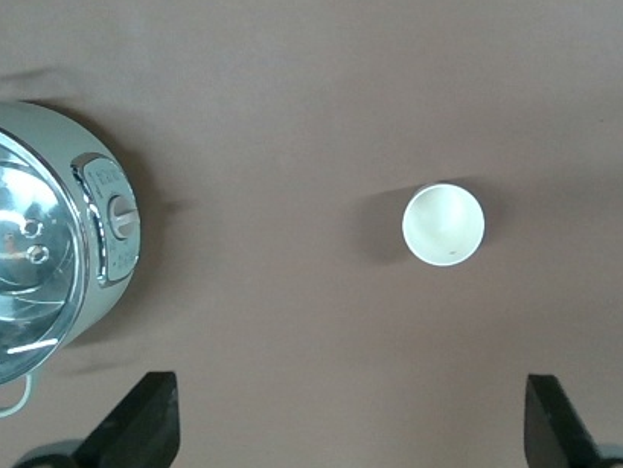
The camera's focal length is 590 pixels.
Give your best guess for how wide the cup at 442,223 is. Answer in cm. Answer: 7.8
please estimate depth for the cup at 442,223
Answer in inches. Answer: 23.9
